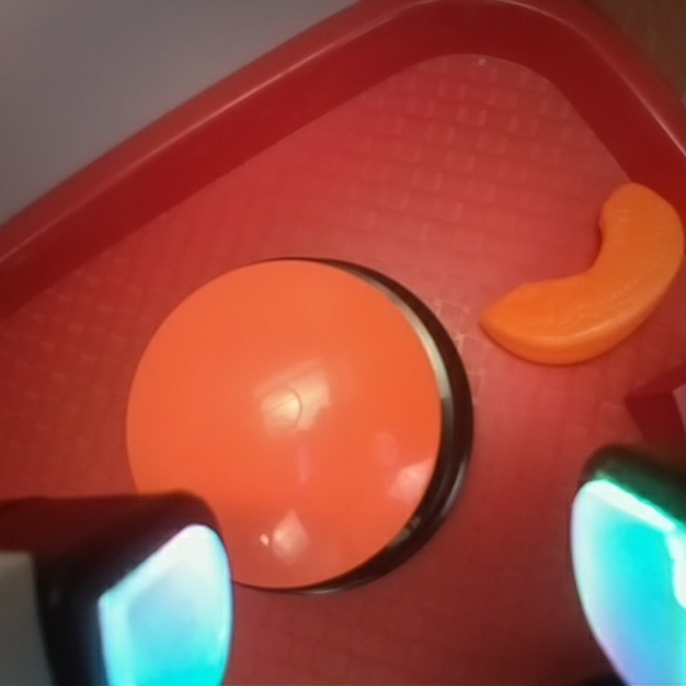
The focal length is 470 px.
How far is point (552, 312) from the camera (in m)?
0.118
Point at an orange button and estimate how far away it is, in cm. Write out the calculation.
Pixel: (287, 396)
Endpoints: (177, 309), (408, 522)
Size in pixels = sqrt((408 - 177)**2 + (522 - 309)**2) = 314 px
True size ~ 6.9 cm
Depth = focal length * true size / size in pixels = 470 * 6.9 / 314 = 10.3 cm
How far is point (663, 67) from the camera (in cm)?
12.5
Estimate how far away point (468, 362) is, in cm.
13.2
